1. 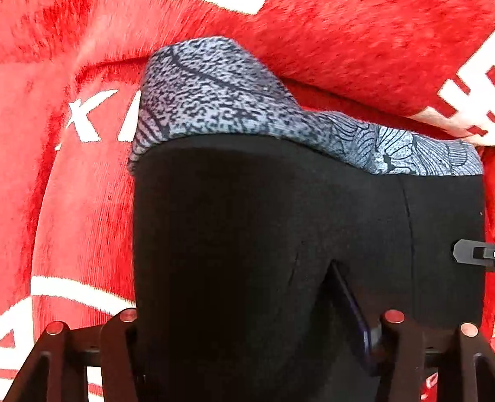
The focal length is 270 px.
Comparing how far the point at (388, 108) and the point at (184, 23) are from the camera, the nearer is the point at (184, 23).
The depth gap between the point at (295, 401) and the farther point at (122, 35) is 0.058 meters.
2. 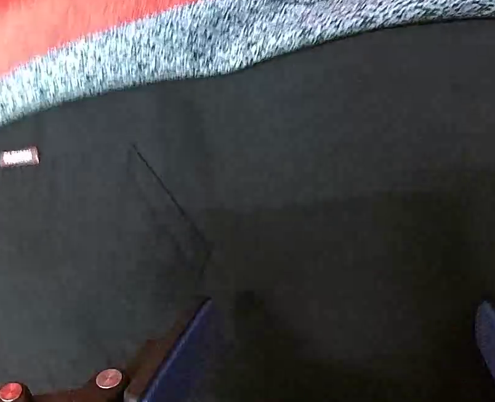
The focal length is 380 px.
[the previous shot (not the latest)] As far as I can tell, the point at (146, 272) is 0.085 meters from the camera.
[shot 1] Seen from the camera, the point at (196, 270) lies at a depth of 0.084 meters.
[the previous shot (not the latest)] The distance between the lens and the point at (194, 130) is 0.090 meters.
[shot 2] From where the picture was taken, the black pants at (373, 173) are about 0.131 meters away.
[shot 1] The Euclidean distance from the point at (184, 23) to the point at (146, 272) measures 0.151 meters.
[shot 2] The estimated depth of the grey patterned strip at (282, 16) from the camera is 0.154 meters.
